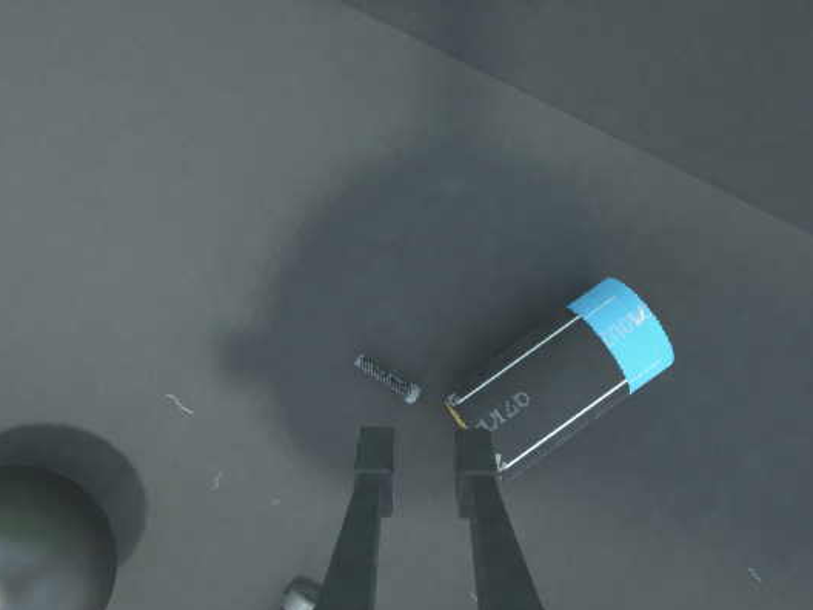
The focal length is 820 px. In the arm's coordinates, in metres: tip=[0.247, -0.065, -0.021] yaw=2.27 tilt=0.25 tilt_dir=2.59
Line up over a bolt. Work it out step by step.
Bolt: at (388, 379)
Where the gripper would land: (377, 378)
Gap right in the picture ~ 0.002 m
Gap up in the picture ~ 0.001 m
Picture right, in the arm's axes = (cos(yaw), sin(yaw)) = (cos(2.27), sin(2.27)) = (-0.644, 0.765)
Picture up, in the arm's axes = (-sin(yaw), cos(yaw)) = (-0.765, -0.644)
Move = gap right * picture right + gap up * picture up = 0.002 * (-0.644, 0.765) + 0.001 * (-0.765, -0.644) = (-0.002, 0.001) m
New position = tip + move = (0.247, -0.065) + (-0.002, 0.001) = (0.245, -0.064) m
Distance to move = sqrt((-0.002)**2 + 0.001**2) = 0.002 m
Already lined up (within 0.02 m)? 0.002 < 0.02, so yes
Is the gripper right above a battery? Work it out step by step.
Battery: at (562, 375)
Where the gripper would land: (377, 378)
Gap right in the picture ~ 0.038 m
Gap up in the picture ~ 0.006 m
Picture right, in the arm's axes = (cos(yaw), sin(yaw)) = (cos(2.27), sin(2.27)) = (-0.644, 0.765)
Picture up, in the arm's axes = (-sin(yaw), cos(yaw)) = (-0.765, -0.644)
Move = gap right * picture right + gap up * picture up = 0.038 * (-0.644, 0.765) + 0.006 * (-0.765, -0.644) = (-0.029, 0.025) m
New position = tip + move = (0.247, -0.065) + (-0.029, 0.025) = (0.218, -0.040) m
Distance to move = sqrt((-0.029)**2 + 0.025**2) = 0.038 m
Lined up (within 0.02 m)? 0.038 >= 0.02, so no
